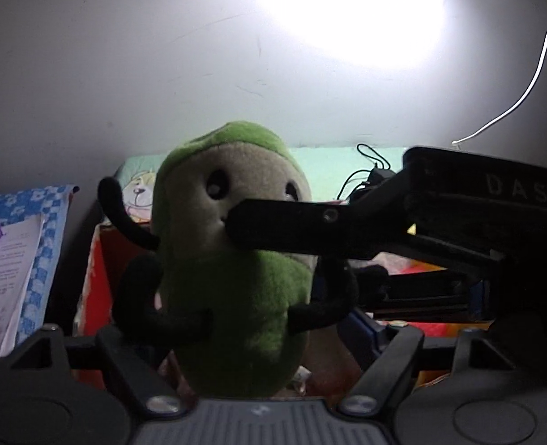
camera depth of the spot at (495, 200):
68 mm
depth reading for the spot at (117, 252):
263 mm
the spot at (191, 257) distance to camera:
114 mm
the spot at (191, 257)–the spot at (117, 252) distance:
183 mm
